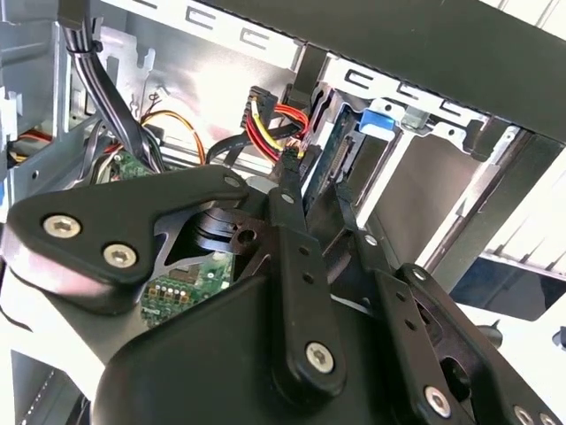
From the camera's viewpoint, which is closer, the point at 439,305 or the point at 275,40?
the point at 439,305

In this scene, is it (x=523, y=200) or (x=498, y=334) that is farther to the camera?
(x=498, y=334)

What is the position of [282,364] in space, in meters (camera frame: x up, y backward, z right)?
(-0.027, -0.062, 0.000)

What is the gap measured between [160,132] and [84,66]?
0.153 meters

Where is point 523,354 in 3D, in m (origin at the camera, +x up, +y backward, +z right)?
(-0.213, -0.515, 0.359)

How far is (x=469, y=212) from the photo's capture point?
18.4 centimetres

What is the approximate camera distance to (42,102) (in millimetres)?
277

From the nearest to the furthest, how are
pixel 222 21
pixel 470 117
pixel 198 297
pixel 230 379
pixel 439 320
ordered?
pixel 230 379 < pixel 439 320 < pixel 222 21 < pixel 470 117 < pixel 198 297

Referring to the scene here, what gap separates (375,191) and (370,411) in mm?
142

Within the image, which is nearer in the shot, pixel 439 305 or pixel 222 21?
pixel 439 305

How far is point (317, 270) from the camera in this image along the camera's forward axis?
87mm

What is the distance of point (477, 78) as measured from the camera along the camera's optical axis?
0.146 metres

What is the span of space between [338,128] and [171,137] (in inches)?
7.69

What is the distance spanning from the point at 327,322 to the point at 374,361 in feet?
0.054

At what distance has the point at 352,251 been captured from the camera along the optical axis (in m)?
0.119

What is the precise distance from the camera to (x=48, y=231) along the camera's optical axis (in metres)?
0.066

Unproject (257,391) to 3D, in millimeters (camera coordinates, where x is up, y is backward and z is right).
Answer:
(-31, -60, -4)

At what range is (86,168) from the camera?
0.253 metres

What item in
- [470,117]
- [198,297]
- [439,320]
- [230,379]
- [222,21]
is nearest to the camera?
[230,379]

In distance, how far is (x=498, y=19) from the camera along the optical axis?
135 mm

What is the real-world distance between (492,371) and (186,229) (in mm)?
90

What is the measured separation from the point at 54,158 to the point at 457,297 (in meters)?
0.449

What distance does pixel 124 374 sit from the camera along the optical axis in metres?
0.054
